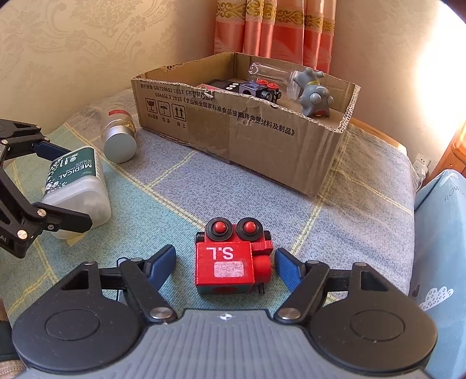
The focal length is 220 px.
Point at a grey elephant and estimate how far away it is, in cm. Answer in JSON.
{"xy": [316, 100], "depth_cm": 26.6}
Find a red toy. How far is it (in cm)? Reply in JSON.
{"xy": [232, 254], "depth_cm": 13.2}
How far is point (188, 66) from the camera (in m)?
0.291
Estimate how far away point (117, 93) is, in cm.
36.8
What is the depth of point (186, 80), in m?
0.306
